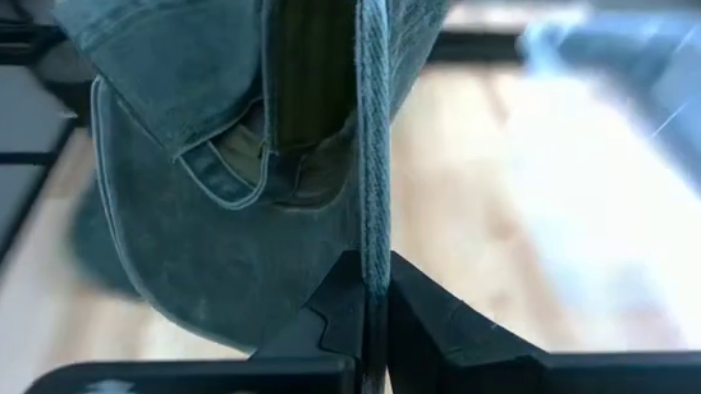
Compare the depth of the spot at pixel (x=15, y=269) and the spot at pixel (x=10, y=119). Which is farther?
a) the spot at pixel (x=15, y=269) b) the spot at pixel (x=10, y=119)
b
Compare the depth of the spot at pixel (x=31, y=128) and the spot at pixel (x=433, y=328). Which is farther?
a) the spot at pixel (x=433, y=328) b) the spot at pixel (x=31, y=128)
b
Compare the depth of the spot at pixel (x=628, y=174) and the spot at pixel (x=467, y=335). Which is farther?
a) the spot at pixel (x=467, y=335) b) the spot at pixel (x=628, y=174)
b
